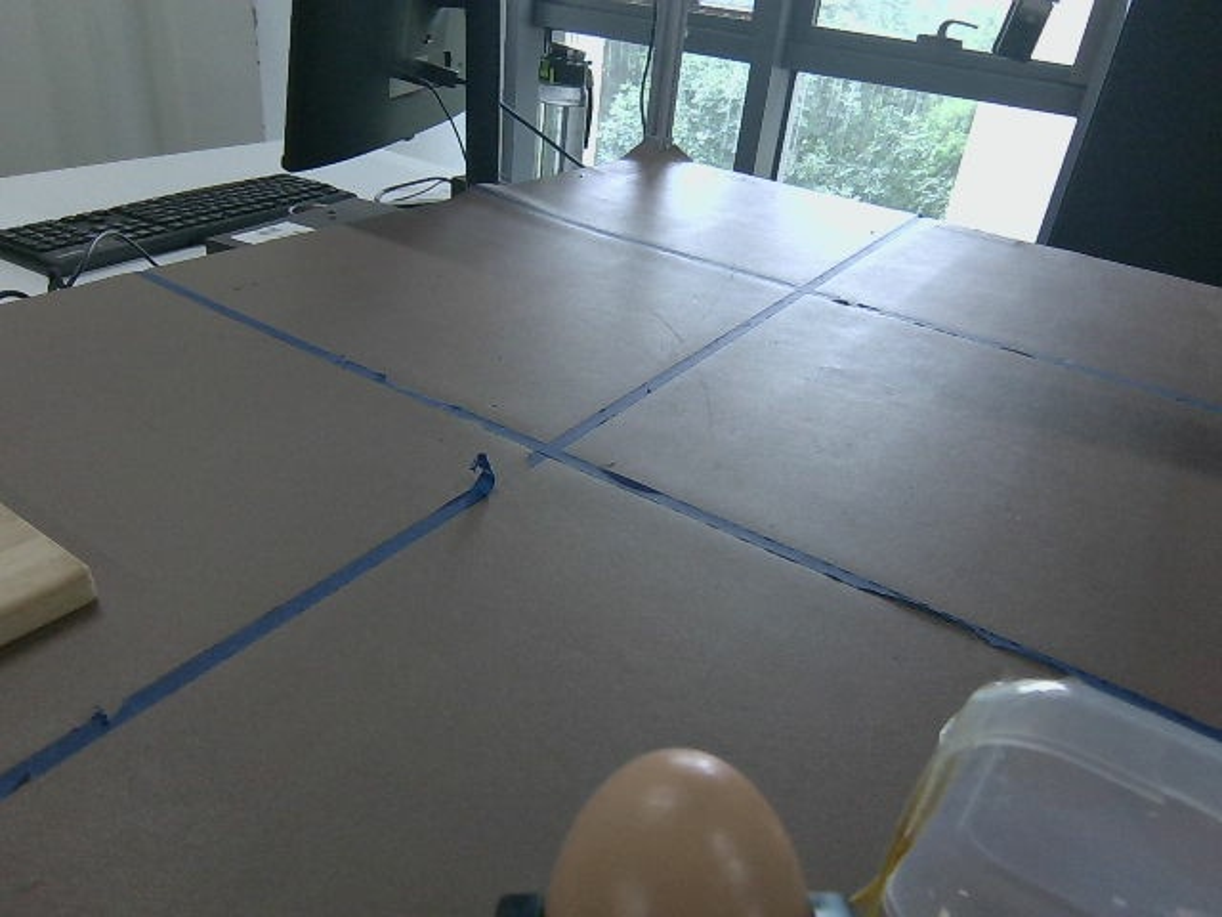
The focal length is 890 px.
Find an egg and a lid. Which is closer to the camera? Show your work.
Egg: pixel (673, 841), depth ≈ 14.6 cm
Lid: pixel (1041, 805), depth ≈ 26.8 cm
Comparison: 14.6 < 26.8
Closer: egg
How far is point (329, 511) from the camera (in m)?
0.448
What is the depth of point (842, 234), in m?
1.019
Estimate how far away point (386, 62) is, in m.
0.969
